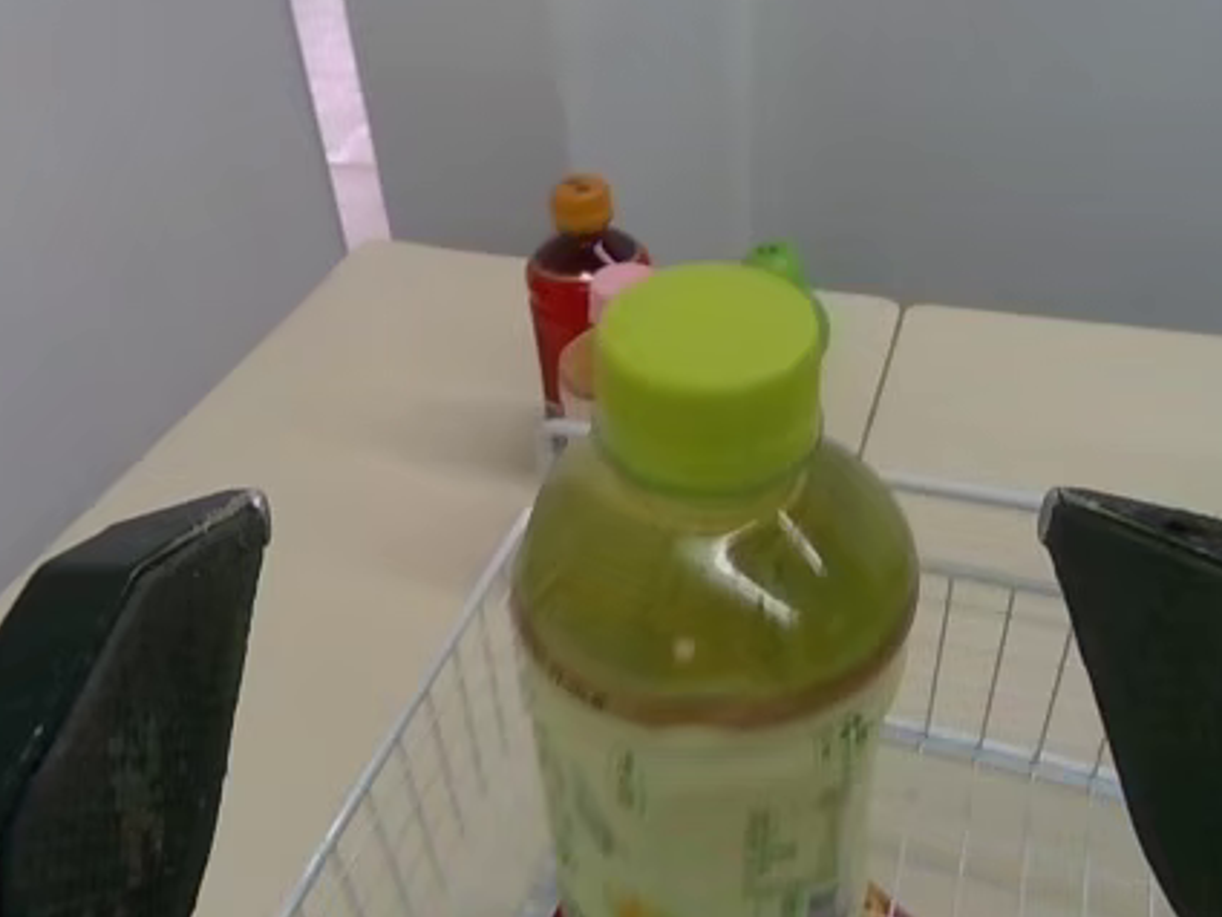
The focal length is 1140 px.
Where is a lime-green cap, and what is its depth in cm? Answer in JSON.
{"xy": [707, 350], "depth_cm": 13.2}
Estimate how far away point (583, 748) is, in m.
0.149
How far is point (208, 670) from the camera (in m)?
0.085
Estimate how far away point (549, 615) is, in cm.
14.8
